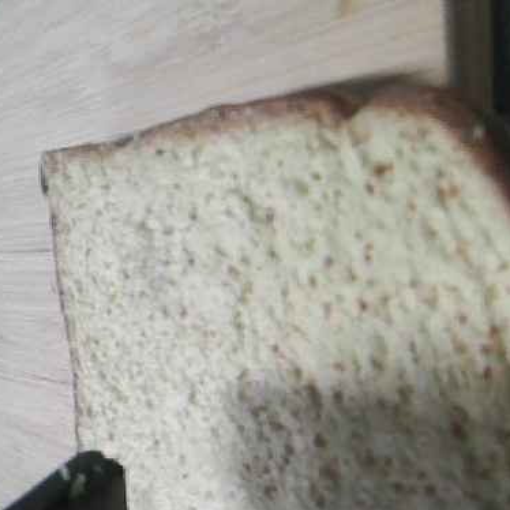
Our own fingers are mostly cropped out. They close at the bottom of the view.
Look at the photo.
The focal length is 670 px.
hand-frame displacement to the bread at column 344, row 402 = 0.000 meters right, 0.015 meters up and 0.006 meters forward
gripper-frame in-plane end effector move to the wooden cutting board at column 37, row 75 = 0.096 meters left and 0.065 meters up
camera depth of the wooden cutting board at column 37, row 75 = 0.216 meters
